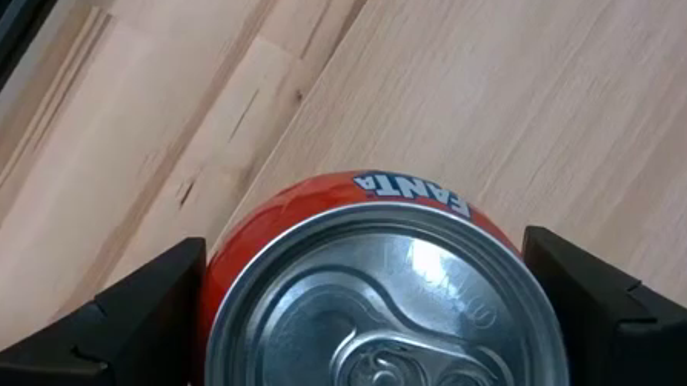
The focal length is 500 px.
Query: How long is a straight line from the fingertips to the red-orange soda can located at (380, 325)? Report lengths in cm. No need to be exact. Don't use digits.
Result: four centimetres
